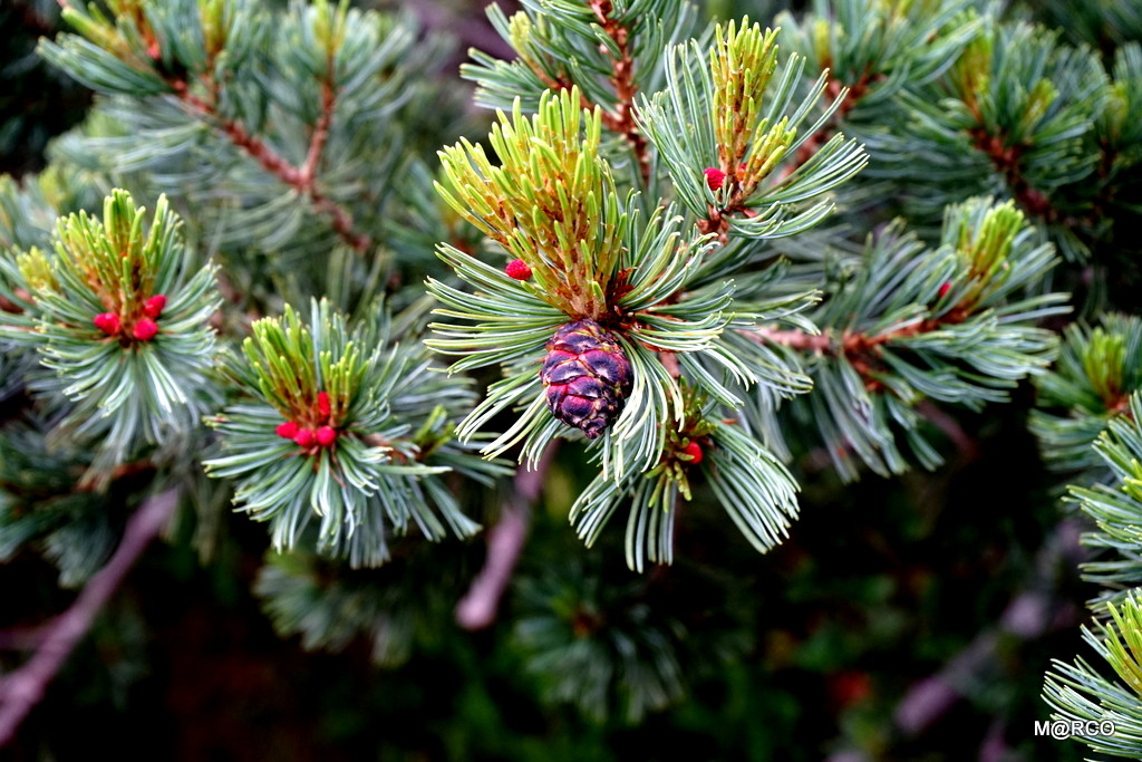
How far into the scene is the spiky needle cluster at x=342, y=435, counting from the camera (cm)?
Depth: 35 cm.
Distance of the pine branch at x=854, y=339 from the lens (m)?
It's 0.38 m away.
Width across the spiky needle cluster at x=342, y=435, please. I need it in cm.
8 cm, roughly.
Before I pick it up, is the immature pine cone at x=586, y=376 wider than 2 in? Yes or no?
no
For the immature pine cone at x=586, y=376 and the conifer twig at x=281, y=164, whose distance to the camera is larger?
The conifer twig is further away.
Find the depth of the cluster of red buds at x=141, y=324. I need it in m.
Approximately 0.35 m.
